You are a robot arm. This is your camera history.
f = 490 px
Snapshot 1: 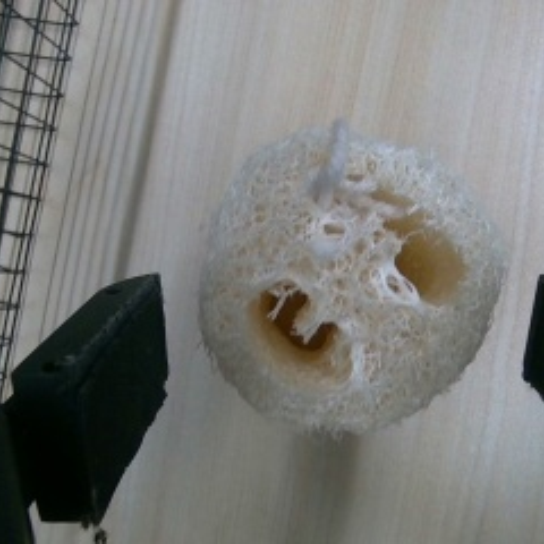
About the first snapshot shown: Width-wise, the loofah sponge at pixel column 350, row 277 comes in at 5.8 cm.
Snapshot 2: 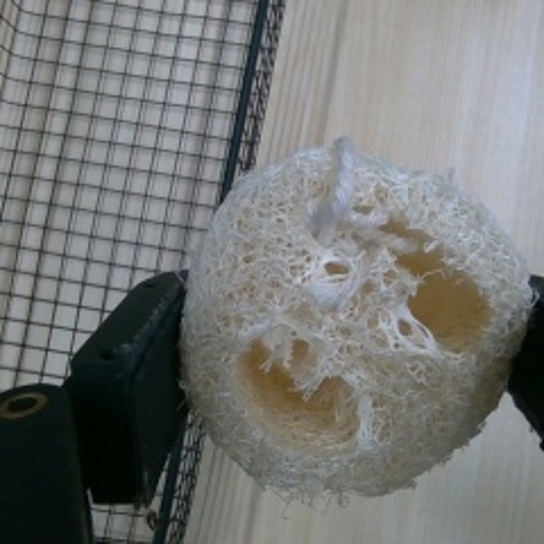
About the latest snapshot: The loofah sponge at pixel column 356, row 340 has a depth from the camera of 7.8 cm.
